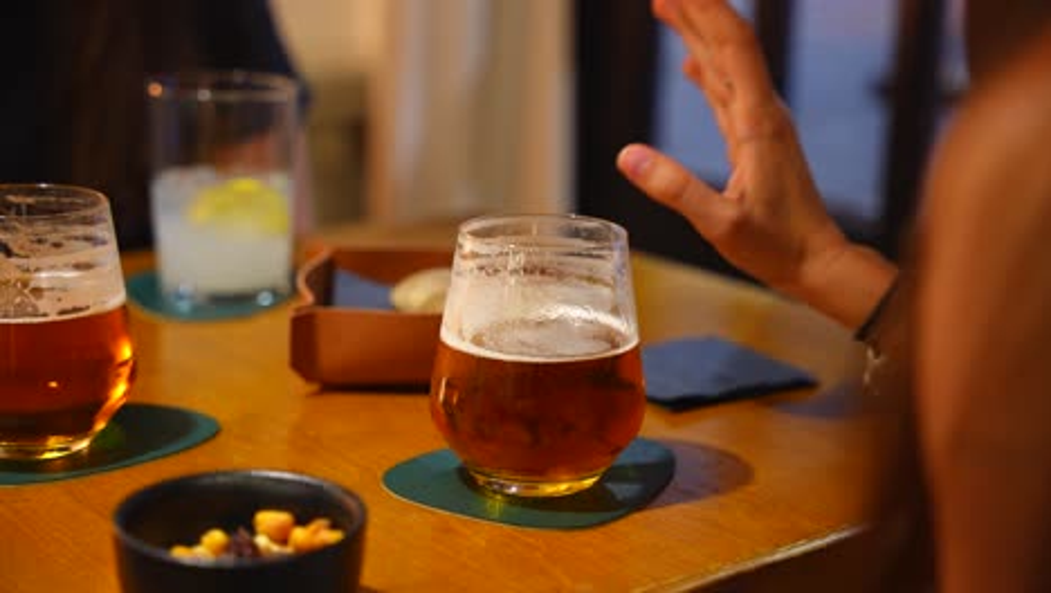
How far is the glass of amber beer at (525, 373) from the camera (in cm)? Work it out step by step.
Endpoints: (541, 215), (541, 497)
Physical size ≈ 11.1 cm
Apparent size = 497 - 215 = 282 px
Focal length ≈ 2140 px
Distance = focal length × physical size / apparent size = 2140 × 11.1 / 282 = 84.2 cm
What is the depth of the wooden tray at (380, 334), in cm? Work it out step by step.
Endpoints: (290, 317), (441, 316)
Physical size ≈ 6.9 cm
Apparent size = √((441 - 290)² + (317 - 316)²) = 151 px
Distance = focal length × physical size / apparent size = 2140 × 6.9 / 151 = 97.8 cm
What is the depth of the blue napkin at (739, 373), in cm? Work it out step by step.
Endpoints: (647, 398), (807, 372)
Physical size ≈ 7.8 cm
Apparent size = √((807 - 647)² + (398 - 372)²) = 162 px
Distance = focal length × physical size / apparent size = 2140 × 7.8 / 162 = 103.0 cm
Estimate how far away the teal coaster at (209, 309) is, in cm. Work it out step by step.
Endpoints: (127, 279), (276, 305)
Physical size ≈ 8.0 cm
Apparent size = √((276 - 127)² + (305 - 279)²) = 151 px
Distance = focal length × physical size / apparent size = 2140 × 8.0 / 151 = 113.4 cm
